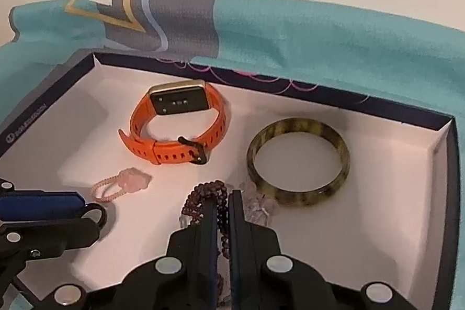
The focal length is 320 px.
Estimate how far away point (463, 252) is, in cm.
12.5
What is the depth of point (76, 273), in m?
0.156
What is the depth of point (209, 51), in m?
0.322
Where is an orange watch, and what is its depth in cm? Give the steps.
Position in the image: (190, 96)
Edges: (129, 123), (226, 123)
Span in pixels = 226 - 129 = 97 px
Actual span ≈ 6.8 cm
Depth = focal length × actual span / span in pixels = 320 × 6.8 / 97 = 22.4 cm
